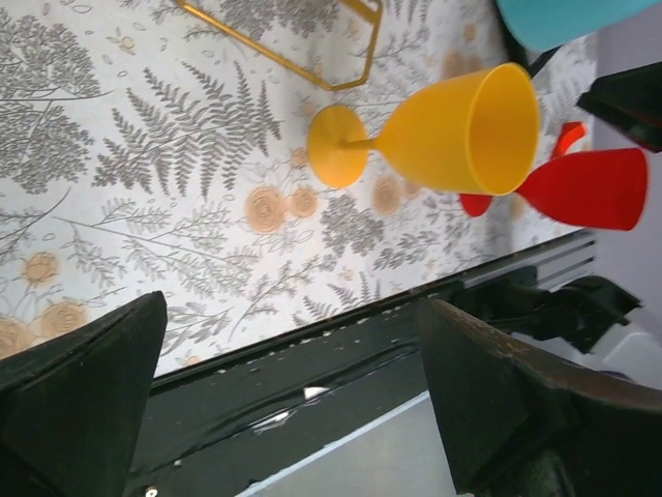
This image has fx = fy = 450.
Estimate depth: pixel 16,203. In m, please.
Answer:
roughly 0.261 m
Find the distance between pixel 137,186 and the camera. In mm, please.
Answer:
roughly 307 mm
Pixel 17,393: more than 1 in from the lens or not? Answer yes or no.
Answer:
yes
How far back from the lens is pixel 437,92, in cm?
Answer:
roughly 29.7 cm
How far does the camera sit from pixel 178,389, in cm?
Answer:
roughly 34.2 cm
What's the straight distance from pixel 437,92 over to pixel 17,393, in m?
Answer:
roughly 0.287 m
